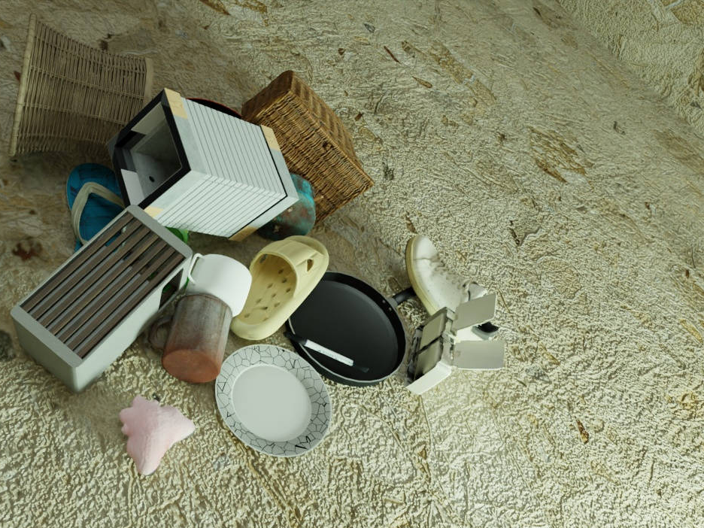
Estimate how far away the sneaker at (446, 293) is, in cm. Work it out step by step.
Edge pixels: (405, 253), (496, 334)
Actual size across the view: about 22.2 cm
Size in the image = sqrt((496 - 405)^2 + (334 - 253)^2) = 122 px
Focal length: about 690 px
Distance = focal length * actual size / size in the image = 690 * 22.2 / 122 = 125.6 cm
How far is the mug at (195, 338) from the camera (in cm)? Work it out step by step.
Edge pixels: (193, 293), (193, 383)
Actual size across the view: about 13.4 cm
Size in the image = 383 - 293 = 90 px
Distance = focal length * actual size / size in the image = 690 * 13.4 / 90 = 102.7 cm
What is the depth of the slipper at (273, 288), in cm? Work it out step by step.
Edge pixels: (312, 237), (234, 333)
Actual size across the view: about 20.7 cm
Size in the image = sqrt((312 - 234)^2 + (333 - 237)^2) = 124 px
Distance = focal length * actual size / size in the image = 690 * 20.7 / 124 = 115.2 cm
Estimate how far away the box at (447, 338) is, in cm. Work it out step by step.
Edge pixels: (407, 374), (504, 342)
Actual size across the view: about 17.2 cm
Size in the image = sqrt((504 - 407)^2 + (374 - 342)^2) = 102 px
Distance = focal length * actual size / size in the image = 690 * 17.2 / 102 = 116.4 cm
